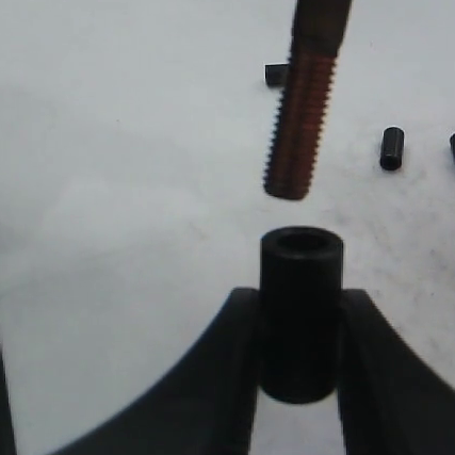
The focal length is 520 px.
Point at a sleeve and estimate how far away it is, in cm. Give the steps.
Pixel: (301, 308)
Endpoints: (298, 403), (302, 226)
Size in pixels = sqrt((302 - 298)**2 + (403 - 226)**2) = 177 px
Real size ~ 3.7 cm
Depth = focal length * real size / size in pixels = 520 * 3.7 / 177 = 10.9 cm
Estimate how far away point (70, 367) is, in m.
0.309
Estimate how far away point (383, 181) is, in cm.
41.0
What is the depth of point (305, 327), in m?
0.107
